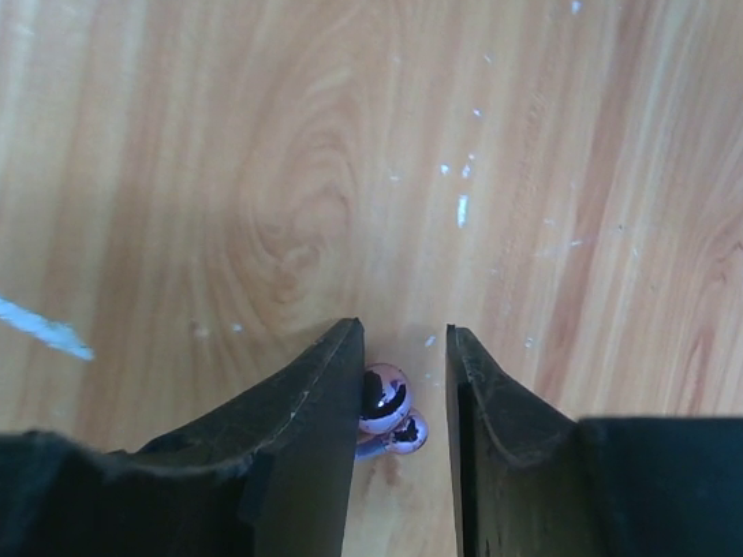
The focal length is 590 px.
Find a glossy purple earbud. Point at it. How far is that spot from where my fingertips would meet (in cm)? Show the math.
Where the fingertips would meet: at (400, 336), depth ≈ 14.9 cm
Glossy purple earbud: at (384, 381), depth ≈ 15.4 cm
Ahead = object depth - fingertip depth = 15.4 - 14.9 = 0.5 cm
Right of the fingertips ≈ -0.5 cm
Down from the fingertips ≈ 1.3 cm
Distance = sqrt(ahead^2 + right^2 + down^2) = sqrt(0.5^2 + (-0.5)^2 + 1.3^2) = 1.5 cm
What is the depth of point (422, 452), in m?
0.18
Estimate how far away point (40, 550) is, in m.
0.03
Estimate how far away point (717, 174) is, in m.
0.23
